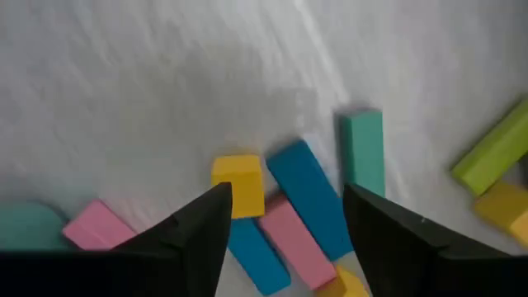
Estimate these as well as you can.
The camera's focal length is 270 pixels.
Q: does the gripper need to shift right to line up with the yellow block at (237, 170)
Yes or no?
A: No.
Q: How far would my fingertips travel in a straight line to get to the blue block at (294, 166)? [inches]
A: 2.8 in.
Q: Work out how far the pink block at (281, 223) is from the camera's viewpoint. [inches]
A: 7.4 in.
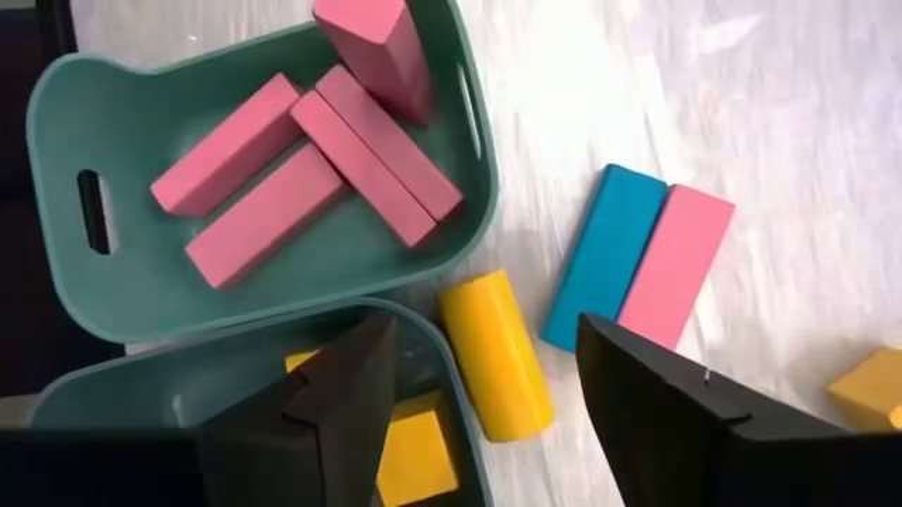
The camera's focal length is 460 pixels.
Q: does the gripper need to shift right to line up with the pink block at (258, 131)
Yes or no?
A: No.
Q: How far would my fingertips travel in a straight line to get to the yellow cylinder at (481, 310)? [inches]
A: 2.4 in.
Q: Work out how far the blue block at (618, 224) is from the camera's viewpoint. [inches]
A: 7.1 in.
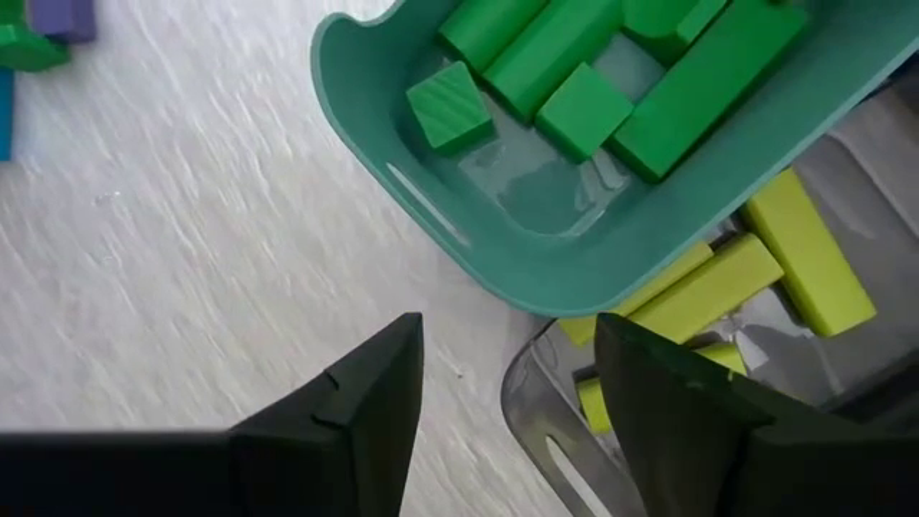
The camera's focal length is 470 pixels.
Q: does the gripper need to shift right to line up with the lime-green bar-shaped block at (834, 306)
Yes or no?
A: Yes.
Q: Work out how far the lime-green bar-shaped block at (834, 306) is from the camera's viewpoint. [inches]
A: 8.3 in.
